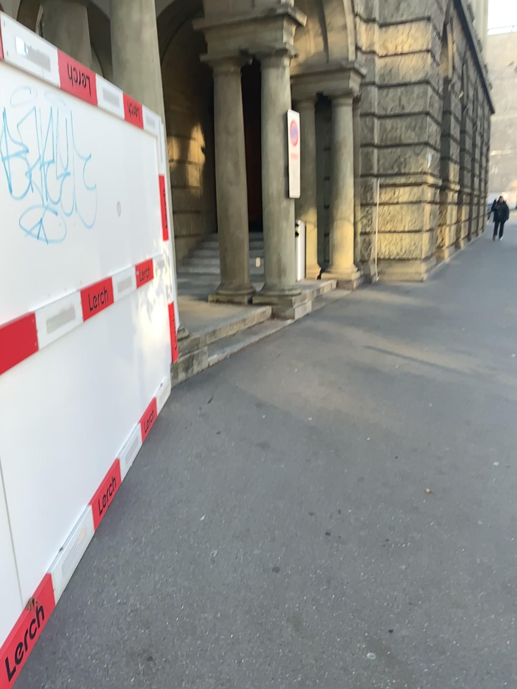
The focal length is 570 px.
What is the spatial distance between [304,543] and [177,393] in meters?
2.34

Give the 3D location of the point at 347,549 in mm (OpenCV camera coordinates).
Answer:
(401, 946, 2559)

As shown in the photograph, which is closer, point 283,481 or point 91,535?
point 91,535

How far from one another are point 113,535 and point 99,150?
1909 mm

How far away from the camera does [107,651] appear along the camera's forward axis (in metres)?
2.01

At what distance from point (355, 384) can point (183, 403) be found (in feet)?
4.69

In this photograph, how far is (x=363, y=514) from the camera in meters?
2.85

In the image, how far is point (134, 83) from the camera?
4.50 metres

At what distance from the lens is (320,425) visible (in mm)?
3975

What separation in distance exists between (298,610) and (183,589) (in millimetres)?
477

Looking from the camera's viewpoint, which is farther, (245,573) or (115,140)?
(115,140)

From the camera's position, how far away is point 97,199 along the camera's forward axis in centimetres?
289

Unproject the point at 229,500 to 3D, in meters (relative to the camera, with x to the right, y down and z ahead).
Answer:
(-0.15, 0.86, 3.00)

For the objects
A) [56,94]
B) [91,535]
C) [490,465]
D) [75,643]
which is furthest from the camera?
[490,465]

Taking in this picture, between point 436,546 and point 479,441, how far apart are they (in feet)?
4.18

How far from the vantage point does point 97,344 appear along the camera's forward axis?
2.89 meters

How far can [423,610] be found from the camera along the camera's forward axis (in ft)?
7.11

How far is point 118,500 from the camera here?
119 inches

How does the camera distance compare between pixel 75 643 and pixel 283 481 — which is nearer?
pixel 75 643

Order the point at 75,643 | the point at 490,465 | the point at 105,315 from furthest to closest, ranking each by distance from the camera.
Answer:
1. the point at 490,465
2. the point at 105,315
3. the point at 75,643

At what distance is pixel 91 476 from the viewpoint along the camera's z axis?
273 centimetres

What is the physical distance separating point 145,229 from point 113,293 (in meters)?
1.01

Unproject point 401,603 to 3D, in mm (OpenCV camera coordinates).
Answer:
(554, 1024, 2209)
